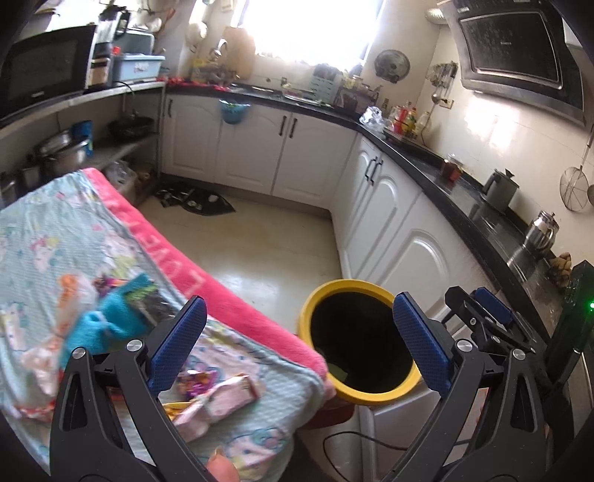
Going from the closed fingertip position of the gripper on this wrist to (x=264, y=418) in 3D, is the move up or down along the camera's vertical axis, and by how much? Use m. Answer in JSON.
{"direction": "down", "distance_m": 0.168}

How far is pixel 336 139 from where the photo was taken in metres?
1.306

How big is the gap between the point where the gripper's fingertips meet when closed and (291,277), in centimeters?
105.5

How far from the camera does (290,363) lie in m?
0.256

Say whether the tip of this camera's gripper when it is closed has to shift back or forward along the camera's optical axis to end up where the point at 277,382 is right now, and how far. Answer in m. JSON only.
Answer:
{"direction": "forward", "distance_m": 0.105}

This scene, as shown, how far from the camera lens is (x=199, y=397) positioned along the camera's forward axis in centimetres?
17.1

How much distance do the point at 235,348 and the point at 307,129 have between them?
1.294 meters

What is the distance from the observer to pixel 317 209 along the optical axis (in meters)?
1.627

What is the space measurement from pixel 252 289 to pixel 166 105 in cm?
127.6

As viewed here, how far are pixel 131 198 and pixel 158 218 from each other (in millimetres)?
221

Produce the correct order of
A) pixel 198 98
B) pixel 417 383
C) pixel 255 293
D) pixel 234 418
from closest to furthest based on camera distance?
pixel 234 418 < pixel 417 383 < pixel 255 293 < pixel 198 98

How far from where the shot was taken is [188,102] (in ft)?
3.750

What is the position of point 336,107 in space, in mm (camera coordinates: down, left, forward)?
(-994, -308, 1556)

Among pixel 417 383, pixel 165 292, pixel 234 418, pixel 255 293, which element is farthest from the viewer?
pixel 255 293

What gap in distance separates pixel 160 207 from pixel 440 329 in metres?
1.547

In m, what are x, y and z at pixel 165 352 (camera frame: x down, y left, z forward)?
(0.043, 0.048, 0.066)

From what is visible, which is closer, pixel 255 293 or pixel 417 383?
pixel 417 383

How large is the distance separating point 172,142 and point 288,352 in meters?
1.543

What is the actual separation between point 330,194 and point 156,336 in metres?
1.534

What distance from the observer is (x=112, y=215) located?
34.8cm

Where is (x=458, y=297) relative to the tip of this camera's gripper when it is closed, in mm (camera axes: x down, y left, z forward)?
(16, -132, 16)

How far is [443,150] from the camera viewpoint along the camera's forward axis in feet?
3.985

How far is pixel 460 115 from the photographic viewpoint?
1.029m

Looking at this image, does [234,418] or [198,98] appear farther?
[198,98]

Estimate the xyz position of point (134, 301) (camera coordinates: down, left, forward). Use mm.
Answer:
(79, 193, 215)

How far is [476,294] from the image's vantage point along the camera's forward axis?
200 millimetres
